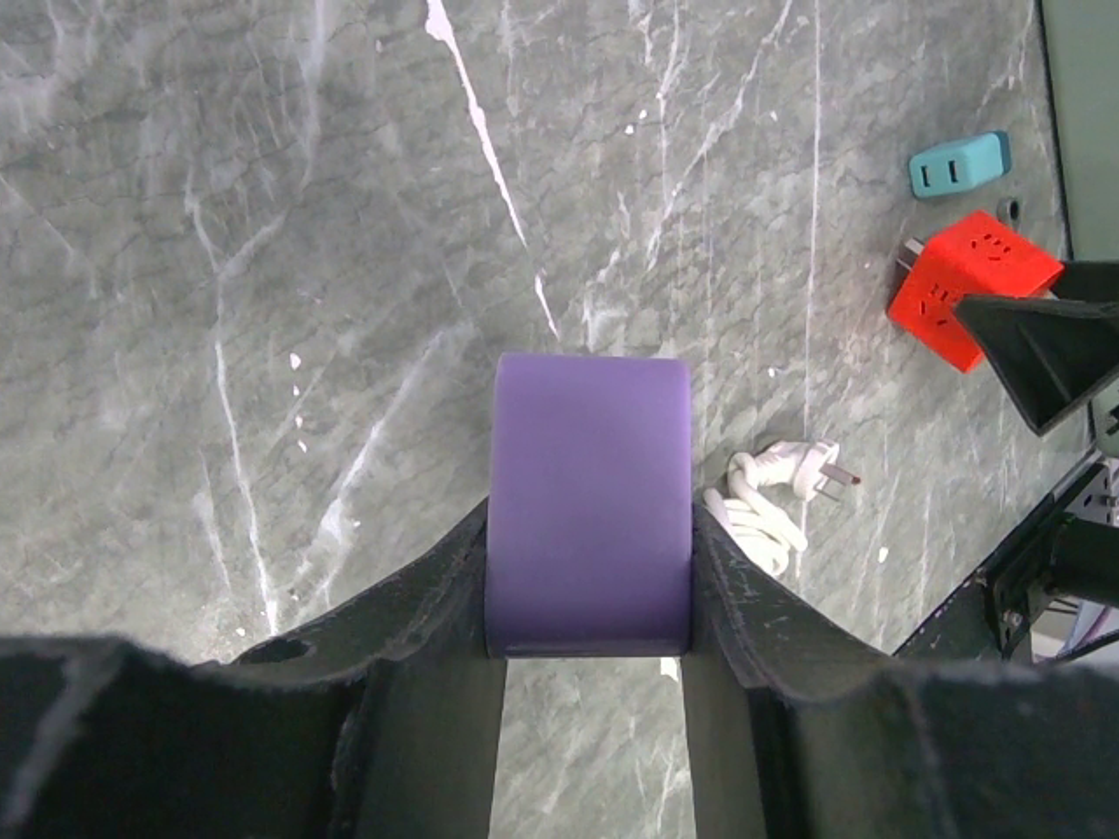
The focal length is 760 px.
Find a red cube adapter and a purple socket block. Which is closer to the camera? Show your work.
Red cube adapter: pixel (976, 261), depth ≈ 40.8 cm
Purple socket block: pixel (590, 432), depth ≈ 12.0 cm
Compare the depths: 12.0 < 40.8
Answer: purple socket block
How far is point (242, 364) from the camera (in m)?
0.251
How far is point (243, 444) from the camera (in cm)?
25.4
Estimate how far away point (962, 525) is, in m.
0.537
